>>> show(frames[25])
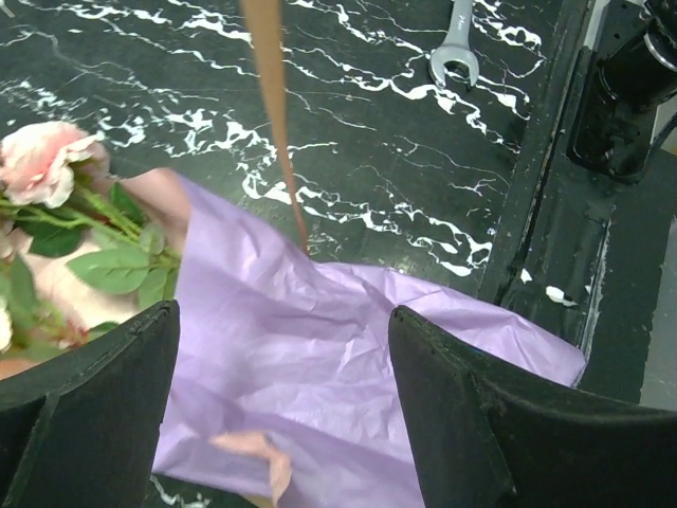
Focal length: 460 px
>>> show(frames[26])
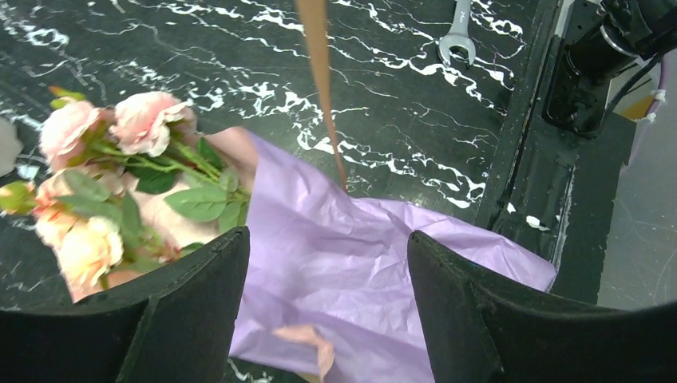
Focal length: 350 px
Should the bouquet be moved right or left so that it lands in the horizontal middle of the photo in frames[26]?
right
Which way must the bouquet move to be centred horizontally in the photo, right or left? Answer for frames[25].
right
